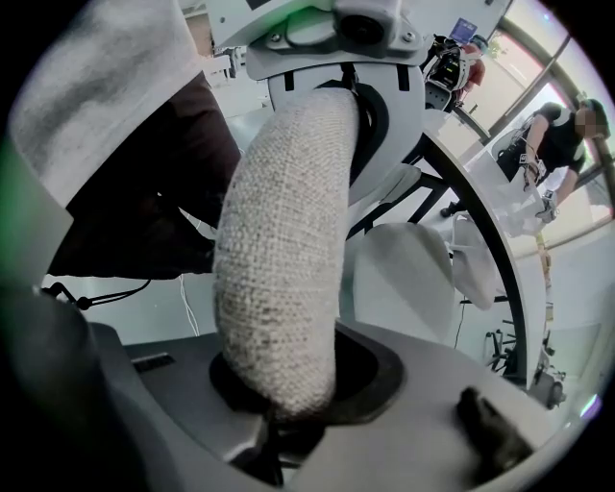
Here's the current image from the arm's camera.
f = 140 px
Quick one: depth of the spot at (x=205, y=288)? Its depth is about 74.1cm.
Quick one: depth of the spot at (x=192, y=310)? Its depth is about 68.3cm.
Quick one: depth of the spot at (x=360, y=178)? Its depth is about 9.5cm.
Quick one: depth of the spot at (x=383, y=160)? Its depth is about 8.3cm.
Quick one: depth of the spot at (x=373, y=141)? Its depth is about 7.3cm.
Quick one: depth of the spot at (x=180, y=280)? Its depth is about 71.8cm.
